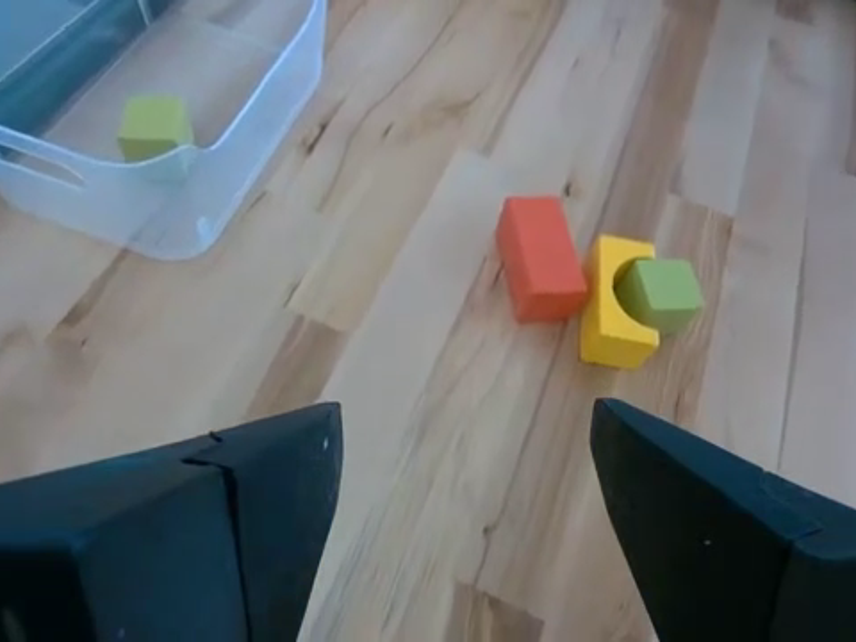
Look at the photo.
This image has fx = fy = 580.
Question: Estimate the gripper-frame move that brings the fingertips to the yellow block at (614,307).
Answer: Right: 86 mm, down: 32 mm, forward: 173 mm

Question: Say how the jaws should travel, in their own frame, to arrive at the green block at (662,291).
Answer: Right: 113 mm, down: 26 mm, forward: 182 mm

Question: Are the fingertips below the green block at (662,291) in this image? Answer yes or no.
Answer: Yes

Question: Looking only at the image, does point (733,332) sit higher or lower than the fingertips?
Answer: Higher

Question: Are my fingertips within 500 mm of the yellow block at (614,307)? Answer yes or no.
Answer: Yes

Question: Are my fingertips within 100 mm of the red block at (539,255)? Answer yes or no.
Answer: No

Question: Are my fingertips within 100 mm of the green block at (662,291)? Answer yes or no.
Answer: No

